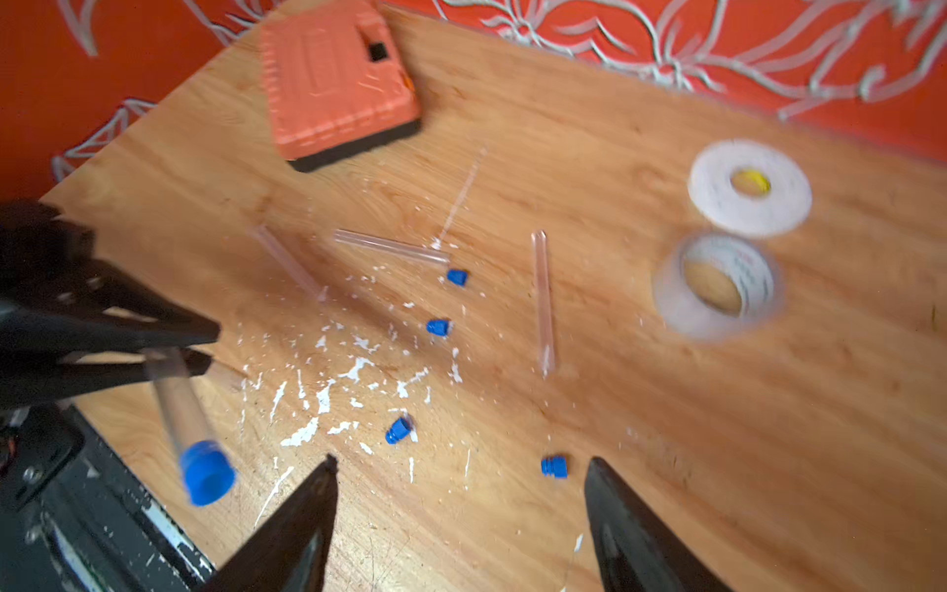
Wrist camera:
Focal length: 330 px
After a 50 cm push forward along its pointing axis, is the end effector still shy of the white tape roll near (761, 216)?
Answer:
No.
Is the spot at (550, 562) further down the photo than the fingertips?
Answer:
Yes.
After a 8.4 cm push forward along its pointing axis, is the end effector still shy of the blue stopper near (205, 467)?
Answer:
No.
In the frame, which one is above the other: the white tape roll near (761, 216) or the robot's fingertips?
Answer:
The white tape roll near (761, 216).
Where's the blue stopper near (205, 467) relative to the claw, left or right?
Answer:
Left.
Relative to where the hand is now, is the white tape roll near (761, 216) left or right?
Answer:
Right.
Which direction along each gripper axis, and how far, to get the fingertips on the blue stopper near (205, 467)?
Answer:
Left: 11.4 cm, then down: 4.3 cm, then forward: 3.4 cm.
